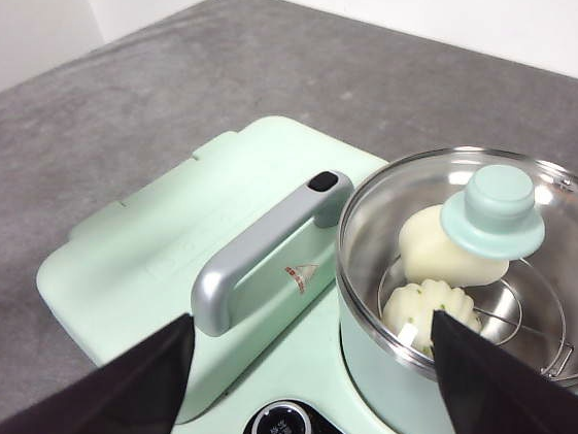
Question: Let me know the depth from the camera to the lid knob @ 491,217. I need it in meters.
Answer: That's 0.208 meters.

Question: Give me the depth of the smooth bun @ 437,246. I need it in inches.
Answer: Roughly 10.7 inches.

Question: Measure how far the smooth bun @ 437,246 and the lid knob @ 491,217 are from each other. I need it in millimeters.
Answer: About 67 millimeters, straight-line.

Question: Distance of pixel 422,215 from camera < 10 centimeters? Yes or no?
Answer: No.

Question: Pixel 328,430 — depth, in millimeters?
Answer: Roughly 266 millimeters from the viewpoint.

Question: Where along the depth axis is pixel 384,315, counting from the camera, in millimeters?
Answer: The depth is 259 millimeters.

